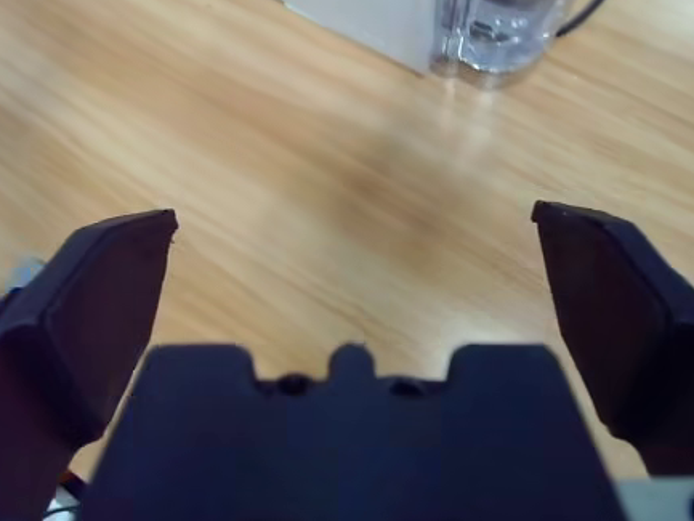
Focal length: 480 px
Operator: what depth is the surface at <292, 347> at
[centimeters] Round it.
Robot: Around 34 centimeters
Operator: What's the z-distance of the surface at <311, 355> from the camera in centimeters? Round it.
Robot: Around 33 centimeters
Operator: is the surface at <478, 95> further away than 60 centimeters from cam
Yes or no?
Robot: No
